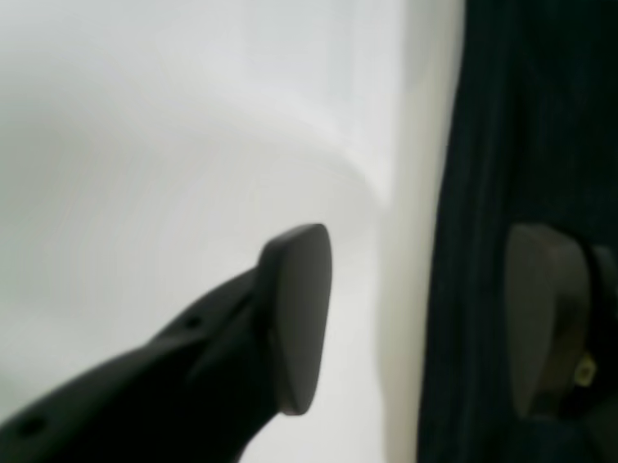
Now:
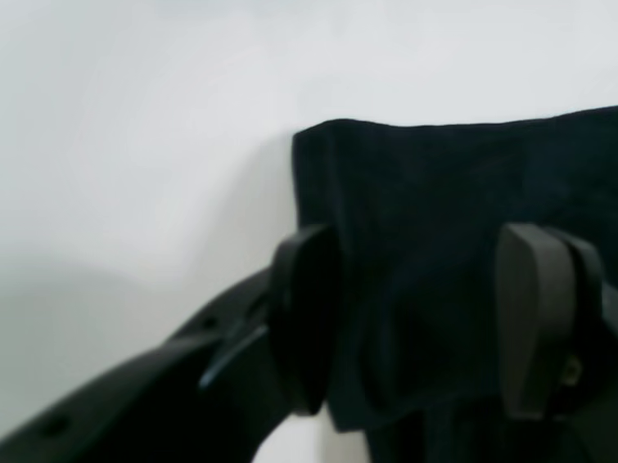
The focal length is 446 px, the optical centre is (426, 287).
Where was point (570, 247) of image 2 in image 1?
on the gripper
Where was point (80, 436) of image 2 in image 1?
on the gripper
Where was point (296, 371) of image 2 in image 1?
on the gripper
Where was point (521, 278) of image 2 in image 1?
on the gripper
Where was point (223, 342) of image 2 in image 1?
on the gripper
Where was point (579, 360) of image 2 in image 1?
on the gripper
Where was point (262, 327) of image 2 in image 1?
on the gripper
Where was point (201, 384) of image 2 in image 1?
on the gripper
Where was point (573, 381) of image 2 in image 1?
on the gripper
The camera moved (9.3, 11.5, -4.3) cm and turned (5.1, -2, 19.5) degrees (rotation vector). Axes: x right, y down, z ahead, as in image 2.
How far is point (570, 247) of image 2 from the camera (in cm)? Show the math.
In image 1: it moves with the camera, so can't triangulate
Depth by eye: about 9.3 cm
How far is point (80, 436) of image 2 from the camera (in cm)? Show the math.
In image 1: it moves with the camera, so can't triangulate
Depth by eye: about 5.4 cm
